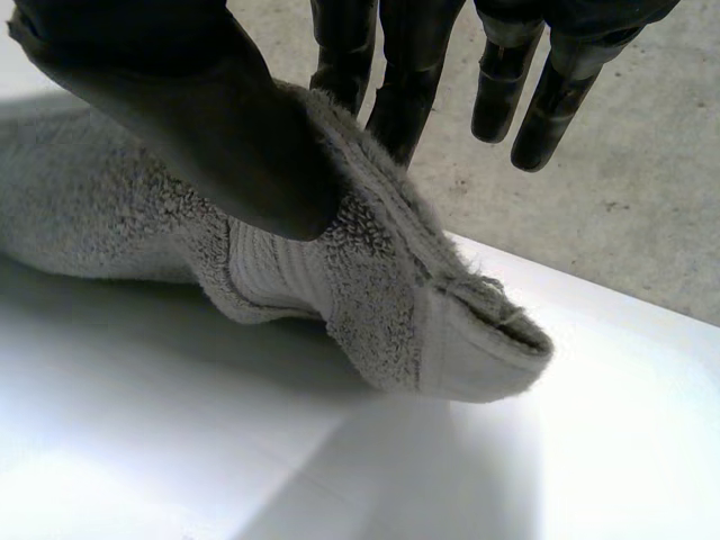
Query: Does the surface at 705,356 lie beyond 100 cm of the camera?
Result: no
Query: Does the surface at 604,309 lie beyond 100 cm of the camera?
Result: no
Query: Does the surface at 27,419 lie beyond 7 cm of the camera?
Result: yes
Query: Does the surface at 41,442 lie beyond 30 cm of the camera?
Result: no
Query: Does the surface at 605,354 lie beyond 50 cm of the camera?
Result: no
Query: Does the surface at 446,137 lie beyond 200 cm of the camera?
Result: no
